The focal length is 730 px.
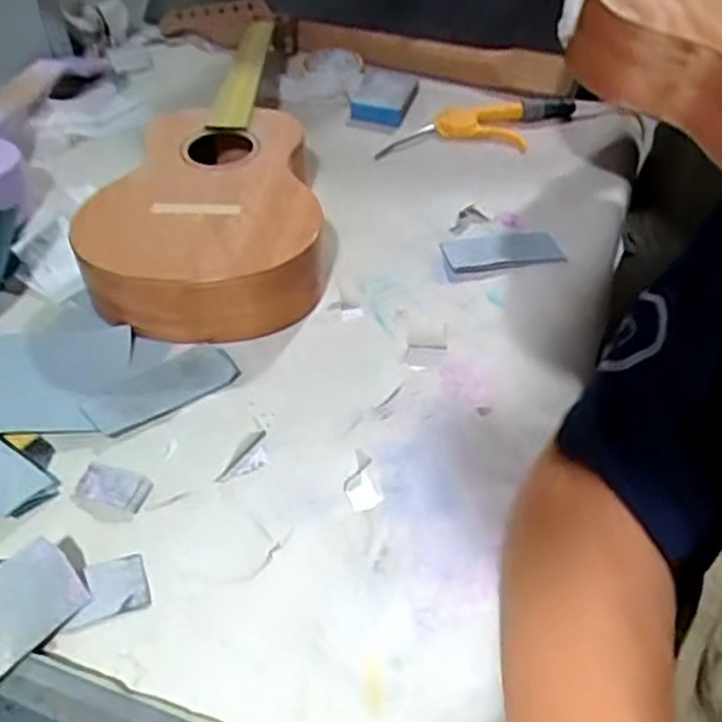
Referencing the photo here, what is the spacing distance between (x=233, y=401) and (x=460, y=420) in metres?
0.20

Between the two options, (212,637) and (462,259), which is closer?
(212,637)

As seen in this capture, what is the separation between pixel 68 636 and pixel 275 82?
0.68 metres

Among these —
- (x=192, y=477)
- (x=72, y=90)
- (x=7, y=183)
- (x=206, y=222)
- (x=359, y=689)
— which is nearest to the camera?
(x=359, y=689)

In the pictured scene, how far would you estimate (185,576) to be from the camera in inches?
20.46

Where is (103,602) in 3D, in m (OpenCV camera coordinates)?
(-0.178, 0.167, 0.502)

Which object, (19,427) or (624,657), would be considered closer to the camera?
(624,657)

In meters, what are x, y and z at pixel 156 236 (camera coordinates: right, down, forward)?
(-0.184, -0.112, 0.655)

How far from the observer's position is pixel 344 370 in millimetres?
651

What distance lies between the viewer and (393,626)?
1.619 ft

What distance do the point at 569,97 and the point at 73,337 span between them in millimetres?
666

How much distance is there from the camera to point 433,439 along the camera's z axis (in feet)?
1.99

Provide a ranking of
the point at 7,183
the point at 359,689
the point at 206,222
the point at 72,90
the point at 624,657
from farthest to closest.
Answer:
1. the point at 72,90
2. the point at 7,183
3. the point at 206,222
4. the point at 359,689
5. the point at 624,657

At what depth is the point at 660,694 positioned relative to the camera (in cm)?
22.0

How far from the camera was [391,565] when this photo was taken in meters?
0.53

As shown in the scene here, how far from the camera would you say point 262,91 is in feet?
2.89

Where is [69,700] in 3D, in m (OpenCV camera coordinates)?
(-0.180, 0.209, 0.447)

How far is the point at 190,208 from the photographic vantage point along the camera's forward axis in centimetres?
68.7

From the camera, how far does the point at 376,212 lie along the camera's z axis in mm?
790

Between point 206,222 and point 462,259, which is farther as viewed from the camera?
point 462,259

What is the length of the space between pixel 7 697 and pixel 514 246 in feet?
1.95

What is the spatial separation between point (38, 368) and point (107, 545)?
202mm
